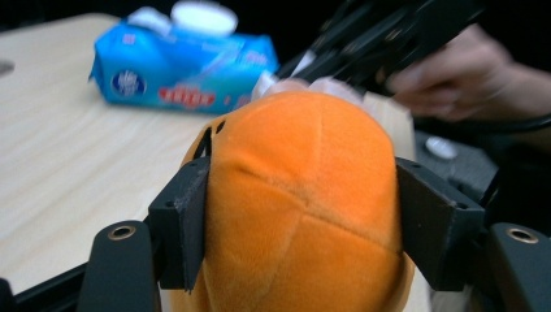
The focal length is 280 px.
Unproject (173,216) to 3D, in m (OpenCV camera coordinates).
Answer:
(-0.024, 0.014, 0.067)

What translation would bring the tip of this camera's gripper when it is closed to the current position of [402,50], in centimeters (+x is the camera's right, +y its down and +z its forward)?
(6.2, -6.7, 4.4)

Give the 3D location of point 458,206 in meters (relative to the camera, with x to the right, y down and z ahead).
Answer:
(0.045, 0.012, 0.069)

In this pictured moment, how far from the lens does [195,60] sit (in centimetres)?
29.8

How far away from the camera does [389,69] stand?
16.4cm

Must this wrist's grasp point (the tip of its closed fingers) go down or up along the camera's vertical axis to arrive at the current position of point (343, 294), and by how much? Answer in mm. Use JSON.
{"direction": "down", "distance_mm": 29}

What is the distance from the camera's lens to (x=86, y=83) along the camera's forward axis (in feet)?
1.136

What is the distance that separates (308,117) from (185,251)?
50 millimetres

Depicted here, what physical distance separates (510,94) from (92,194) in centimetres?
33.0

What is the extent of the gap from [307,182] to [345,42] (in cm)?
13.2

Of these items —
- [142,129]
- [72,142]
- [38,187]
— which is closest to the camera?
[38,187]

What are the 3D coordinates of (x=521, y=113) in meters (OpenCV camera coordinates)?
(0.195, -0.034, 0.222)

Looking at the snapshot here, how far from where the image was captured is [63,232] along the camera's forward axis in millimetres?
199

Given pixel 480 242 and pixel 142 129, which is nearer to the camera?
pixel 480 242

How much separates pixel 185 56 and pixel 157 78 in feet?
0.124

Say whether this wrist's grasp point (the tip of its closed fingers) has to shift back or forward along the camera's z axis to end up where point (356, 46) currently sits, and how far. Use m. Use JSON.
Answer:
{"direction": "forward", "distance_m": 0.042}

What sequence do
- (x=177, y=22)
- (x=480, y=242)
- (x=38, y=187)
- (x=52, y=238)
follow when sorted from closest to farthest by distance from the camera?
(x=480, y=242)
(x=52, y=238)
(x=38, y=187)
(x=177, y=22)

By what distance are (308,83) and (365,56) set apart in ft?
0.115

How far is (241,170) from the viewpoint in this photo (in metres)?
0.080

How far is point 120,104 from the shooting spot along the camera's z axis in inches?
12.76

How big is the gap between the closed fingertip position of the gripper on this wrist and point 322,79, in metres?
0.068

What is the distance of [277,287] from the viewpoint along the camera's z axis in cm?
7.5

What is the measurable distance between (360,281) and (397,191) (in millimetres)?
30

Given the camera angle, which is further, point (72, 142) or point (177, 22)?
point (177, 22)

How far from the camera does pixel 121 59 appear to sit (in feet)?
0.946

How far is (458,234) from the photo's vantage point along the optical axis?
0.222 ft
